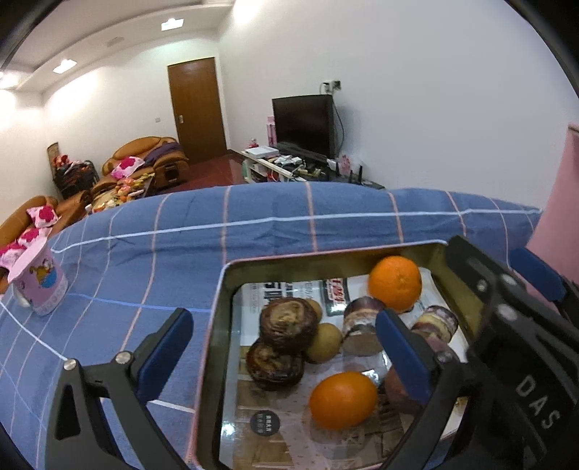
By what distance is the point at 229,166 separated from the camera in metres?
3.436

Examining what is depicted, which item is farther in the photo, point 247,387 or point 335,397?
point 247,387

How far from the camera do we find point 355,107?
115.5 centimetres

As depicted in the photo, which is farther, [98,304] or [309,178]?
[309,178]

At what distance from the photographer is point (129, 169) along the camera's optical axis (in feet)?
8.147

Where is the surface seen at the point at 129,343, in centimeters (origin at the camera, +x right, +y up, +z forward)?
(-14.5, -9.0, 15.7)

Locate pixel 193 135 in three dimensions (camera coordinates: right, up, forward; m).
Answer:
(-1.662, 2.087, 3.517)

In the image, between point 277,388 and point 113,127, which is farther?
point 113,127

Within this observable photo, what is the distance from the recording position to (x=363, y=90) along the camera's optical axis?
1.033 meters

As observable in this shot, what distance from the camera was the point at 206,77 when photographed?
3.028m

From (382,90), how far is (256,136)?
6.933 ft

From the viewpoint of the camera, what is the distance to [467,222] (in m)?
0.193

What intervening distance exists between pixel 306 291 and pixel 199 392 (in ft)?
0.395

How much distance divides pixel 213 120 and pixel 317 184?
14.035ft

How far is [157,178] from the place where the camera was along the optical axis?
2646mm

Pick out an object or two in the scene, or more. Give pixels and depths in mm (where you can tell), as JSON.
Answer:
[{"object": "small tan fruit", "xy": [324, 342], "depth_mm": 132}, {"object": "small pink cartoon cup", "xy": [38, 286]}, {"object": "metal tin", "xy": [217, 311], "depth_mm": 139}]

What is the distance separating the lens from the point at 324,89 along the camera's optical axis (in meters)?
1.265

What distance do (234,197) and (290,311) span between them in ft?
0.495
